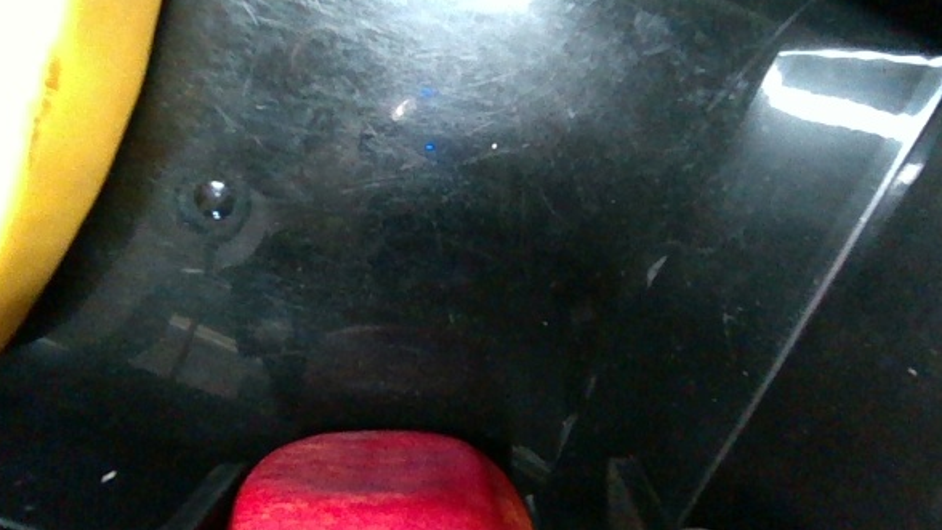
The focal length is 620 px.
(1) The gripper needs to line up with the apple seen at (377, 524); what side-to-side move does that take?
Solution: left 0.9 centimetres
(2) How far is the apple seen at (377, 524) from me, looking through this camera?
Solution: ~12.5 centimetres
